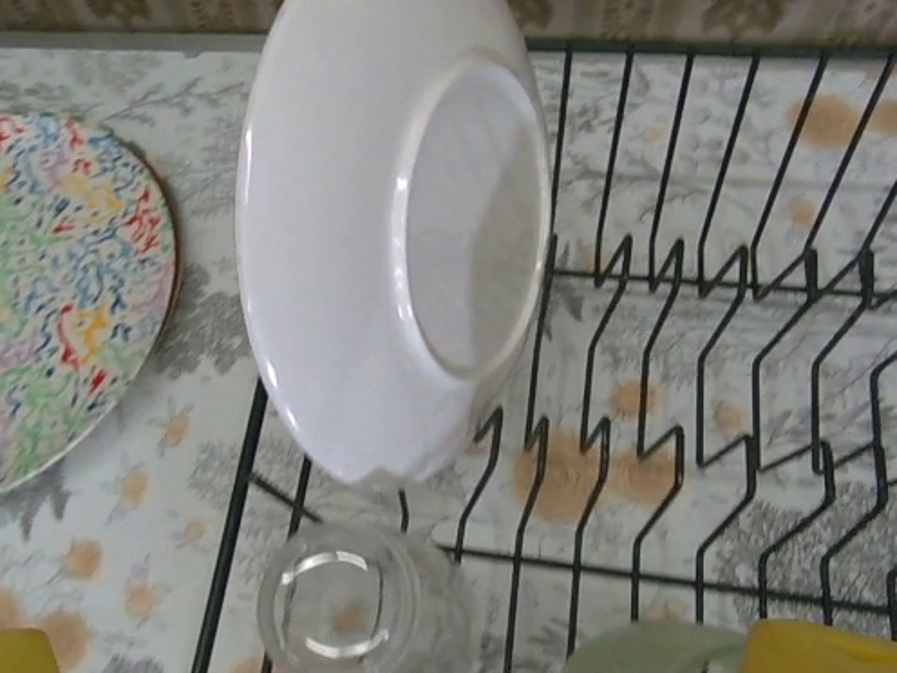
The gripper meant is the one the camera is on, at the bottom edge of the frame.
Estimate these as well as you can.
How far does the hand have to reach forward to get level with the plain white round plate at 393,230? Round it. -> 14 centimeters or so.
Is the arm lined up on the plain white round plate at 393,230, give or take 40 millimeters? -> yes
